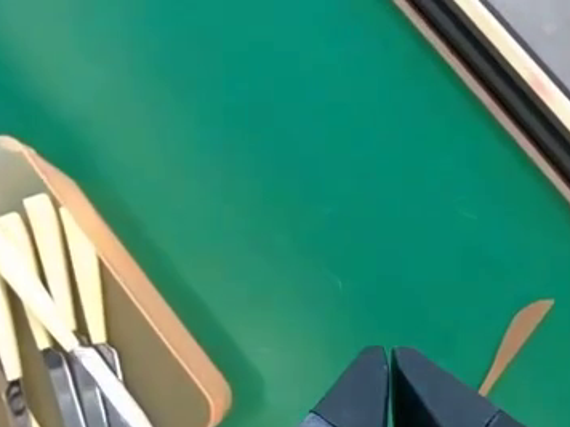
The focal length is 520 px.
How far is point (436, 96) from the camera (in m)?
0.395
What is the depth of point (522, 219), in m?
0.382
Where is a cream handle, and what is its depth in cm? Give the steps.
Pixel: (39, 207)
Endpoints: (36, 196), (74, 328)
Size in the image = √((74 − 36)² + (328 − 196)²) = 137 px
Actual size ≈ 10.8 cm
Distance from the camera = focal length × actual size / size in the image = 520 × 10.8 / 137 = 41.0 cm
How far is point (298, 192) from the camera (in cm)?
40.0
